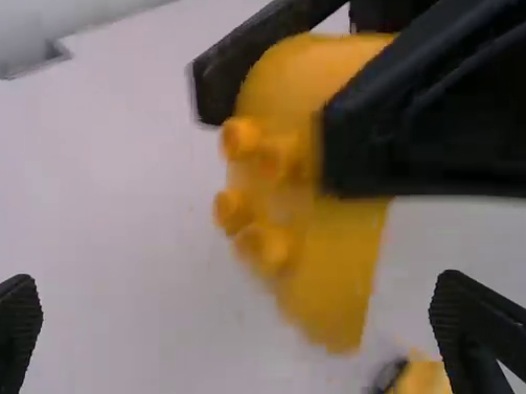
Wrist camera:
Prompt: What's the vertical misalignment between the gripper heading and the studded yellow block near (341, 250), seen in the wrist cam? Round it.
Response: Up by 0.02 m

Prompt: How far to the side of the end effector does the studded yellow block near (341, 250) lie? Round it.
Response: Right by 0.02 m

